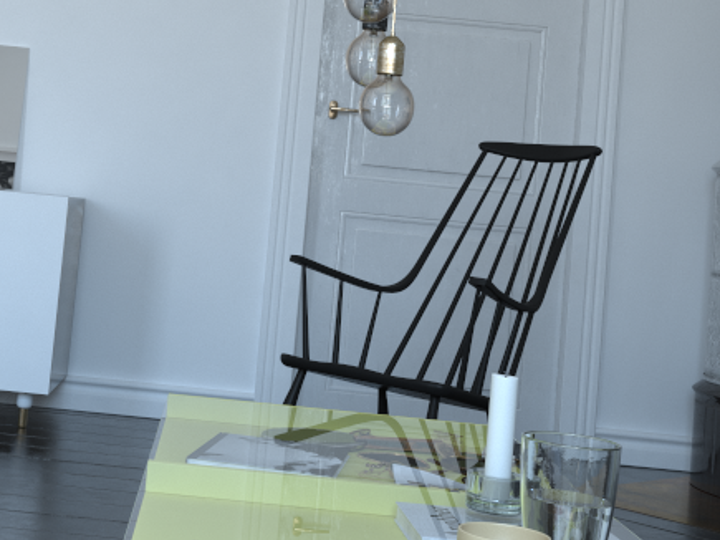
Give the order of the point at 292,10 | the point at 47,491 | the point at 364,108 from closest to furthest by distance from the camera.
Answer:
the point at 364,108 < the point at 47,491 < the point at 292,10

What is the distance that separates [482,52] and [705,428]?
1454 millimetres

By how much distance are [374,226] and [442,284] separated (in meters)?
0.31

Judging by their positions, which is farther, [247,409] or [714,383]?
[247,409]

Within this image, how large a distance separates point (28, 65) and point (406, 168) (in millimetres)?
1384

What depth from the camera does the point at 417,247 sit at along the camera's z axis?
17.1 feet

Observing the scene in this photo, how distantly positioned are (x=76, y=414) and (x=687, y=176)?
89.3 inches

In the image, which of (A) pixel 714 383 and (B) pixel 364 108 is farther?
(A) pixel 714 383

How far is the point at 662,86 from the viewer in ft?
17.1

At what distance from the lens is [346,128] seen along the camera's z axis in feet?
17.0

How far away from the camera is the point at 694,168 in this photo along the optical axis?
5.24 meters

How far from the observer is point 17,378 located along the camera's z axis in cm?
451

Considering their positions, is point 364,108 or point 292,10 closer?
point 364,108

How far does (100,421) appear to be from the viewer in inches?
193

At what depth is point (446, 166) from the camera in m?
5.22

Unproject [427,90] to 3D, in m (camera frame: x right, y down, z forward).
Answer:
(0.24, -0.64, 5.20)

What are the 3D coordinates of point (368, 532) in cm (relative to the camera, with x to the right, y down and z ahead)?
(3, 131, 769)

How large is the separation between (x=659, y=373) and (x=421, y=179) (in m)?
1.04

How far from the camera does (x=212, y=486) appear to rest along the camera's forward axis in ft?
22.8

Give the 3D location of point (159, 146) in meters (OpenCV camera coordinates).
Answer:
(-0.70, -0.43, 5.07)

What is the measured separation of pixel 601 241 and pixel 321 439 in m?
2.05

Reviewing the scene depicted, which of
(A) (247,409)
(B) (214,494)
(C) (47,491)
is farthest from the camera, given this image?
(B) (214,494)

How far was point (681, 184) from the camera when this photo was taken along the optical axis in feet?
17.2
